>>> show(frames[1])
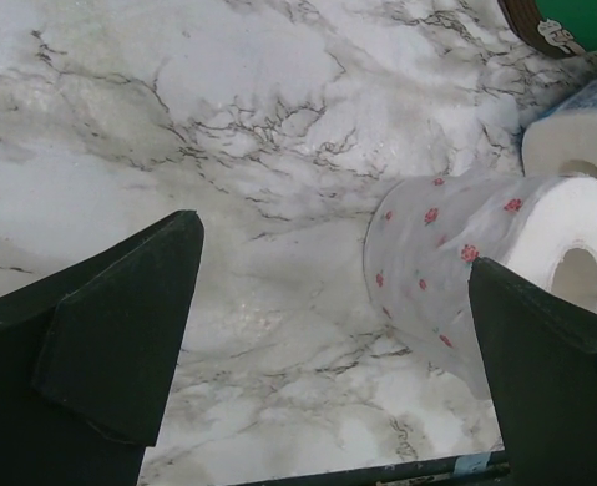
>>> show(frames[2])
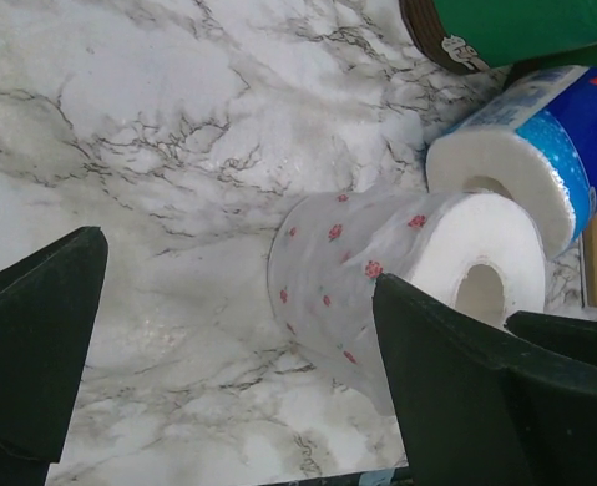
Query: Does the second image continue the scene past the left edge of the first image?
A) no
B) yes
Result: A
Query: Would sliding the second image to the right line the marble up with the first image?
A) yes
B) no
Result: A
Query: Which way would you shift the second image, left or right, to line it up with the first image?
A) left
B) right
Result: B
